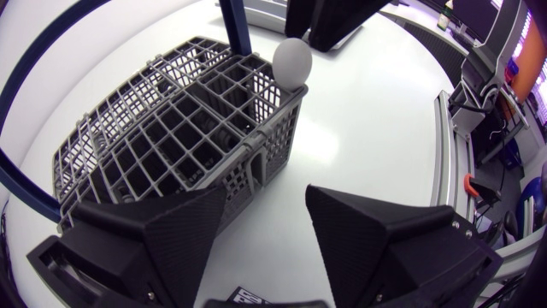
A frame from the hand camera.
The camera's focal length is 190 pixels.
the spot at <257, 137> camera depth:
0.114 m.
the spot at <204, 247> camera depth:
0.069 m.
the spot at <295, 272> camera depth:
0.167 m.
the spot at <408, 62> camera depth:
0.379 m.
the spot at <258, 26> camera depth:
0.431 m.
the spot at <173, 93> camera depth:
0.135 m.
